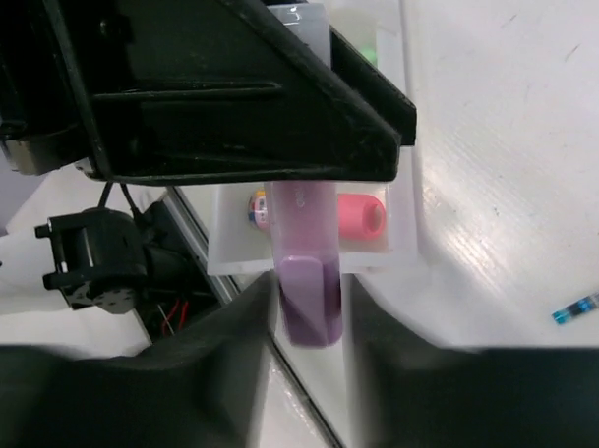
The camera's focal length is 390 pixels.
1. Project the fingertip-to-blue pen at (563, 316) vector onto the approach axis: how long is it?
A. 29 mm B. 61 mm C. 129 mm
B. 61 mm
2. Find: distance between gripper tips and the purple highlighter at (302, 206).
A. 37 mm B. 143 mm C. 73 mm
A. 37 mm
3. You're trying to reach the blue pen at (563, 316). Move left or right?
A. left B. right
B. right
